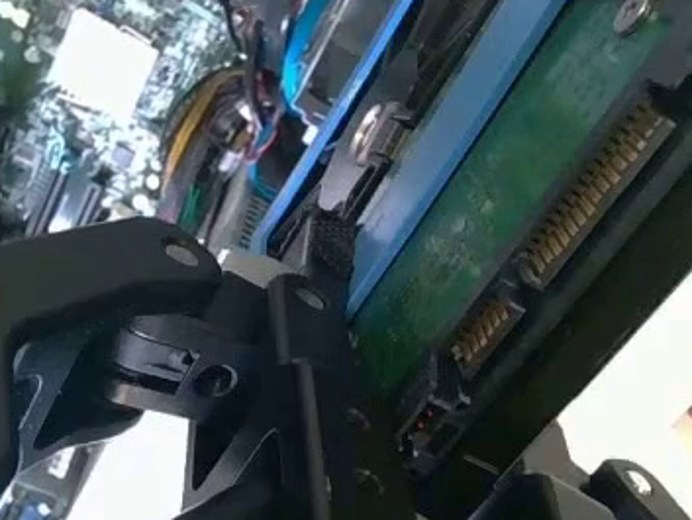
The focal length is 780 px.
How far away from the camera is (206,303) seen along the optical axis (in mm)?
109

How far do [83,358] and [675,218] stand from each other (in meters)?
0.07

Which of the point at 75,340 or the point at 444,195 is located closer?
the point at 75,340

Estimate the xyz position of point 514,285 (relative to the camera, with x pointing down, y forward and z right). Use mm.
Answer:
(3, 100, 22)

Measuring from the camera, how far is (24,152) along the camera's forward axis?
0.43 meters

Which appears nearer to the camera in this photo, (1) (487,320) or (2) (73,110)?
(1) (487,320)

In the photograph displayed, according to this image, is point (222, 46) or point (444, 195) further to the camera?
point (222, 46)

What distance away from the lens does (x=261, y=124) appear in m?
0.35

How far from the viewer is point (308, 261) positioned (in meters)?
0.13

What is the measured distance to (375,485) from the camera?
0.08 metres

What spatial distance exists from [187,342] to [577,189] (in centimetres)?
5.3

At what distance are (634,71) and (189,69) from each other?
352 mm

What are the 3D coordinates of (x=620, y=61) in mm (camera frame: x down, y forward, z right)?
(-24, 94, 33)

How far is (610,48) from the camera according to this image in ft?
0.32

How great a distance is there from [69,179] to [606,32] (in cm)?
39.1

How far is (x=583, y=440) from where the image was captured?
559 millimetres

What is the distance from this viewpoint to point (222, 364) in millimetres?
105

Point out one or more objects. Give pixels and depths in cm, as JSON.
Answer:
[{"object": "green circuit board", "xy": [512, 181], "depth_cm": 10.6}]
